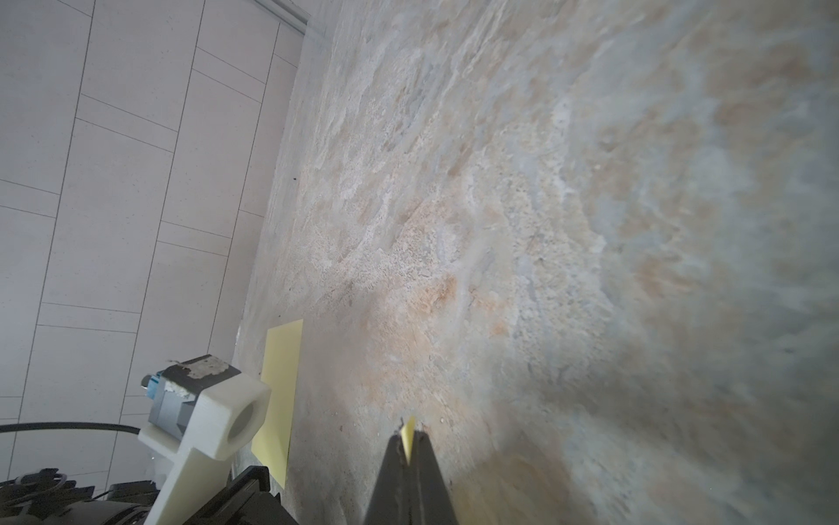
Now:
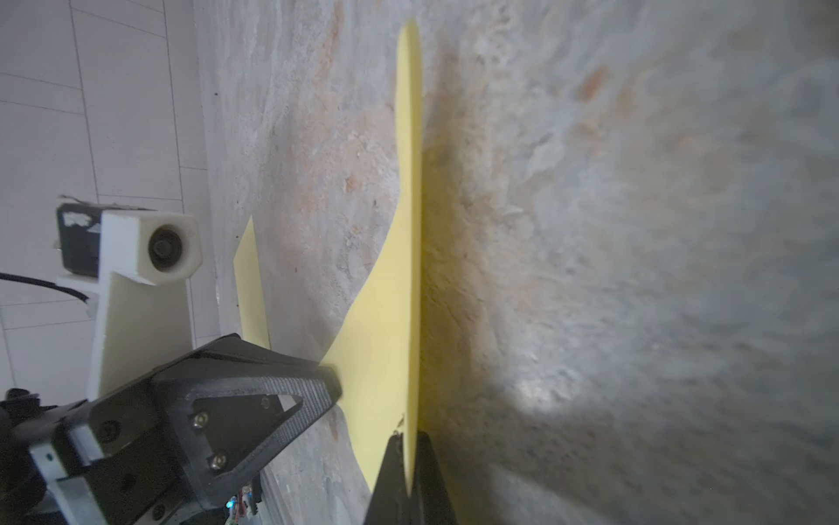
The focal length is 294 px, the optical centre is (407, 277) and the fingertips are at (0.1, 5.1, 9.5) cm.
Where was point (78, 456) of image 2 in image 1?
out of view
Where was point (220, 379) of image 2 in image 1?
out of view
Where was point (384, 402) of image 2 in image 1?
out of view
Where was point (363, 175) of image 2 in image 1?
[442, 445]
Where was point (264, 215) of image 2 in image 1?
[317, 336]
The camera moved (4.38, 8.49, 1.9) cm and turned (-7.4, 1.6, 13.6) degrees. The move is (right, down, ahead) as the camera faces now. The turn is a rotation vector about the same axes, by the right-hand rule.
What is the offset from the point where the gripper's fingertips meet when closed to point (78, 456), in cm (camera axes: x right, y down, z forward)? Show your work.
Match in image 1: out of view, so can't triangulate
Depth ≈ 11.7 cm
Right of the camera ≈ -13.2 cm
Down from the camera ≈ 6.6 cm
From the fingertips = (right, down, depth) - fingertips = (-13.2, 6.6, 11.7) - (0.1, 5.1, 9.5) = (-13.3, 1.5, 2.2) cm
Would closing now pinch that exact spot? no
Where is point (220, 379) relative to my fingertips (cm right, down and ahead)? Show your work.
Match in image 1: out of view, so can't triangulate
Depth ≈ 13.6 cm
Right of the camera ≈ -8.6 cm
Down from the camera ≈ 4.3 cm
From the fingertips = (right, down, depth) - fingertips = (-8.6, 4.3, 13.6) - (0.1, 5.1, 9.5) = (-8.7, -0.8, 4.1) cm
Would closing now pinch that exact spot? no
